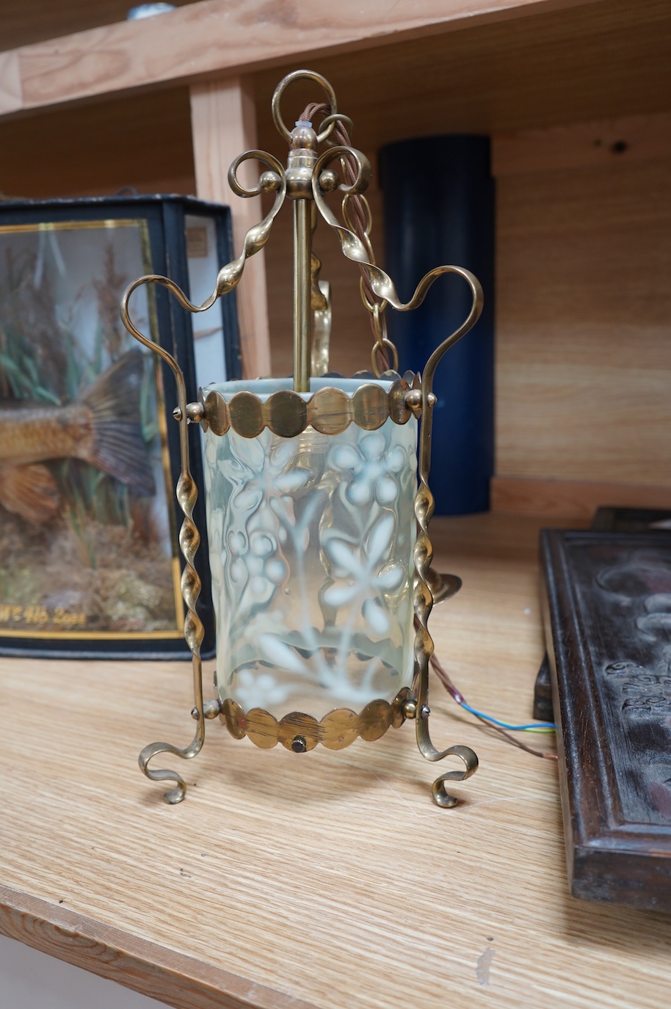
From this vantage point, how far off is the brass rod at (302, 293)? Looks like 546 millimeters.
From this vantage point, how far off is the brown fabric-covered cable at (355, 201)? Looks like 575 millimeters.
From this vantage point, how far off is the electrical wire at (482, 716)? Looks like 596 millimeters.
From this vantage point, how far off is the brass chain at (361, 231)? Looks like 568 millimeters.
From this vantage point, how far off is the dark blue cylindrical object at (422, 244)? Looks like 911 millimeters.
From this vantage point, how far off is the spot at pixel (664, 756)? Looks like 490 millimeters.
